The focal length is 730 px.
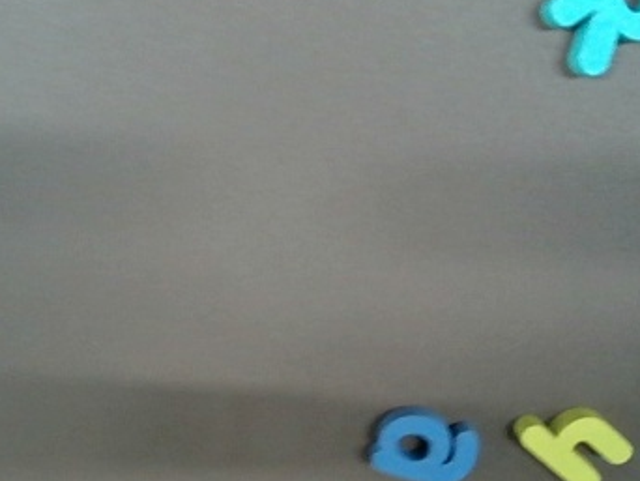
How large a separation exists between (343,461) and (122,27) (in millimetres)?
157

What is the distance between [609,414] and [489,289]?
0.06m

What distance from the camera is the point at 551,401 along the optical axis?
0.24 metres

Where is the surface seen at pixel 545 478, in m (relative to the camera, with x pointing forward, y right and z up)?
(0.250, 0.078, -0.082)

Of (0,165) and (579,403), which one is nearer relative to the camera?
(0,165)

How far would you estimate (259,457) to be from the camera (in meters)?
0.25

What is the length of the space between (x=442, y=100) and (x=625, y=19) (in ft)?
0.18

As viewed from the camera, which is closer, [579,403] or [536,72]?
[536,72]

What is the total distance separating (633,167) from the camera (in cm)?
22.7

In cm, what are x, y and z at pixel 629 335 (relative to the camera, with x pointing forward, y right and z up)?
(23.9, 10.1, -3.1)

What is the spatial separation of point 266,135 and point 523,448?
0.14 m

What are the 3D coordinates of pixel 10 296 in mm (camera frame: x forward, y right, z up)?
(232, -101, -18)

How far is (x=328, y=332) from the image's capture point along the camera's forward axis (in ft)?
0.78

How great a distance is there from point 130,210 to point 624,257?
0.16 m

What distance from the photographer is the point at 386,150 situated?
0.736 ft

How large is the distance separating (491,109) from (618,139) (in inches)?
1.58

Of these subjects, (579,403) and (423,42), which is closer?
(423,42)

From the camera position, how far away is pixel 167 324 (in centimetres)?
23.5

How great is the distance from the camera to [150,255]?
230 mm

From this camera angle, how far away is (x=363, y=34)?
0.711 feet

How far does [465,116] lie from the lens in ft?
0.73
